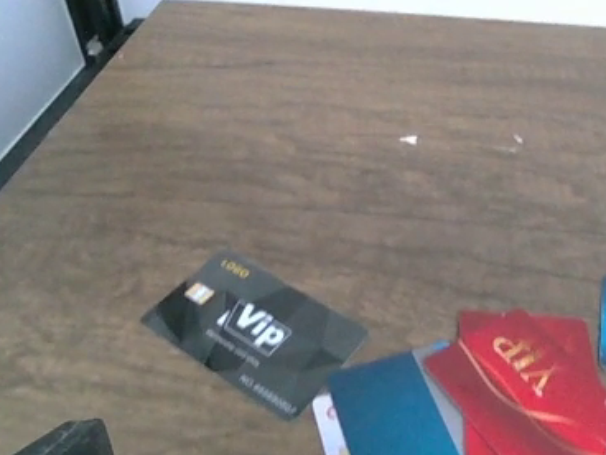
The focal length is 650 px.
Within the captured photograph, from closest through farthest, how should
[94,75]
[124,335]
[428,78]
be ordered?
[124,335]
[428,78]
[94,75]

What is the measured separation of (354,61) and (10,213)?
234mm

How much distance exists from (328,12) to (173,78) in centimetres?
13.8

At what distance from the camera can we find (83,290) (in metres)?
0.302

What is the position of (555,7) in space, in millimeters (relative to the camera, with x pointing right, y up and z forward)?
(186, 162, 458)

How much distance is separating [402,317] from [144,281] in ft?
0.394

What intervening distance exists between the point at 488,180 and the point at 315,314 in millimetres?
127

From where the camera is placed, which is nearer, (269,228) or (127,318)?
(127,318)

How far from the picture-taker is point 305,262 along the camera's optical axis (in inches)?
12.03

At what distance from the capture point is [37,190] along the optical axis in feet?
1.173

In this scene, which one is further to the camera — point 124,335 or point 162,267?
point 162,267

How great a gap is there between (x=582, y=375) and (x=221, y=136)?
0.237m

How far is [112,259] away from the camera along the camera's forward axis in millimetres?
316

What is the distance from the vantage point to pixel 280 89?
16.46 inches

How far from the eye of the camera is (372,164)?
1.169 ft

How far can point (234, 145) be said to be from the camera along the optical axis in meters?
0.377

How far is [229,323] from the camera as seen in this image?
0.282 metres

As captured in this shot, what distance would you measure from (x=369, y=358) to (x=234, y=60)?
261 mm

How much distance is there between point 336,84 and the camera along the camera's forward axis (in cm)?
41.8

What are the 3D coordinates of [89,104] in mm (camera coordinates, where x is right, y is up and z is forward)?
(-133, 77, 416)

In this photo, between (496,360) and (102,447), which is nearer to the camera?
(102,447)

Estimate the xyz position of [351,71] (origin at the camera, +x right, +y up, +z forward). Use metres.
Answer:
(0.033, 0.104, 0.430)

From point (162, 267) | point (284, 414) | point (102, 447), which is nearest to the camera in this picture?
point (102, 447)
